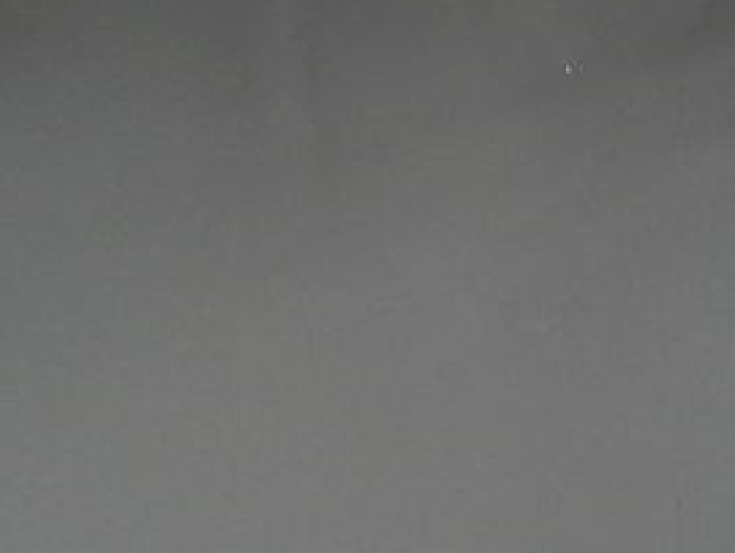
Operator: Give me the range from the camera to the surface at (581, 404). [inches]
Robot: 14.1 inches.
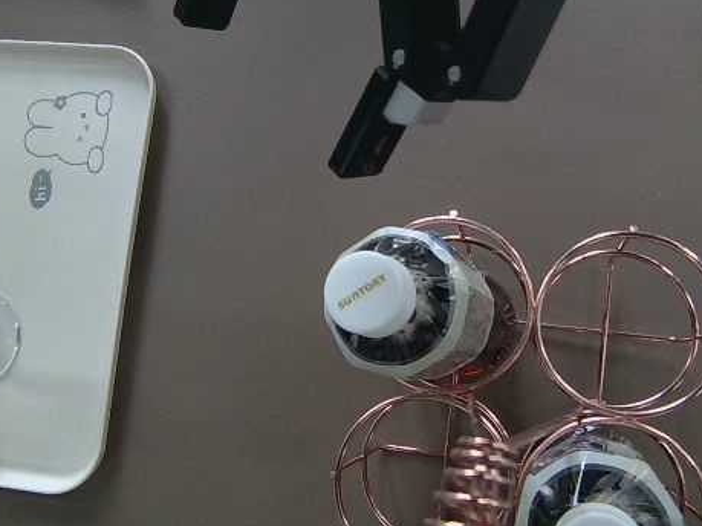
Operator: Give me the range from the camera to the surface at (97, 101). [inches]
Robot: 20.2 inches.
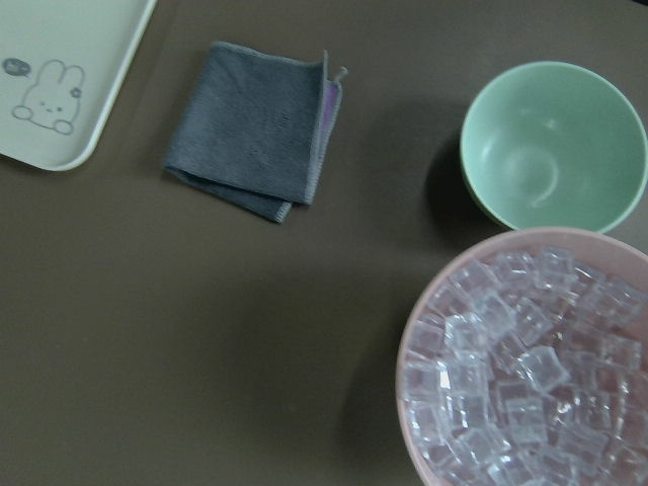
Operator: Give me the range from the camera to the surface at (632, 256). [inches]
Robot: 11.5 inches.
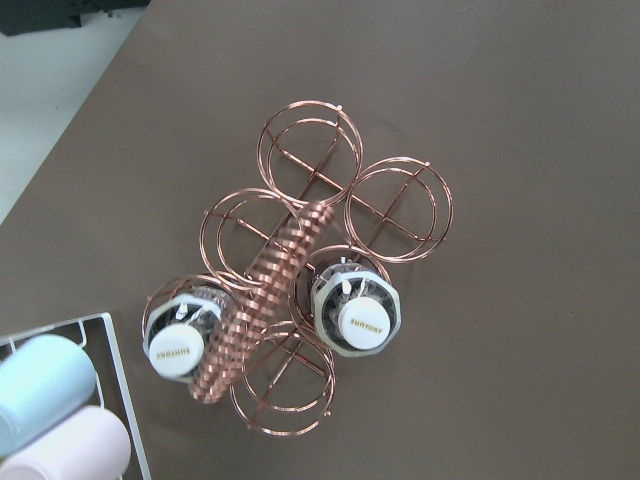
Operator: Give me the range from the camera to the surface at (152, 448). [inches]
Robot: 19.7 inches.
